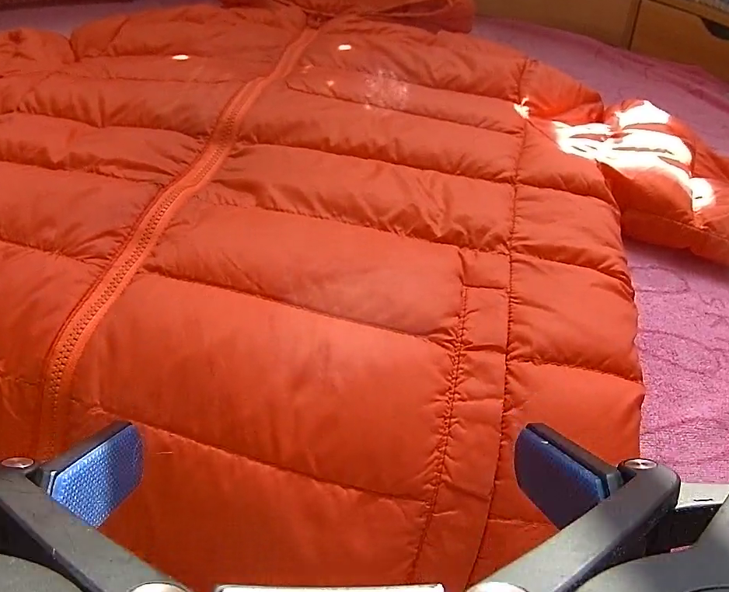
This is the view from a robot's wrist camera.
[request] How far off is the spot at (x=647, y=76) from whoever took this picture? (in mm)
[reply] 542mm.
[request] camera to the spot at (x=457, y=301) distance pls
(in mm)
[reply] 216mm.
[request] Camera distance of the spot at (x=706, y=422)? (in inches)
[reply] 8.2in.
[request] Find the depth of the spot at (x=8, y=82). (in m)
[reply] 0.328m.
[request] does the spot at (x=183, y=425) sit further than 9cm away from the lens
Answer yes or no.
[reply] Yes.
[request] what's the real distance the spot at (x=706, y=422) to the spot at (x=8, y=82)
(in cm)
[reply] 45.2cm.
